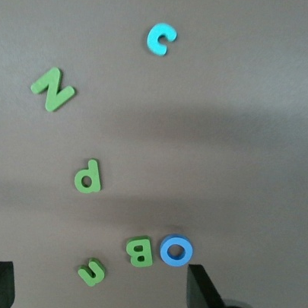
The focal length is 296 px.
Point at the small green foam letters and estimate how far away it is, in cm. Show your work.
Location: (90, 176)
Edge pixels: (75, 178), (99, 175)
Size in the image = √((99 − 75)² + (178 − 175)²) = 24 px
True size ≈ 2.4 cm
Depth = focal length × true size ÷ size in the image = 296 × 2.4 ÷ 24 = 29.6 cm
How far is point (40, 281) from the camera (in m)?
0.317
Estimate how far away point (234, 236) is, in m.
0.303
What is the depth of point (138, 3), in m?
0.255
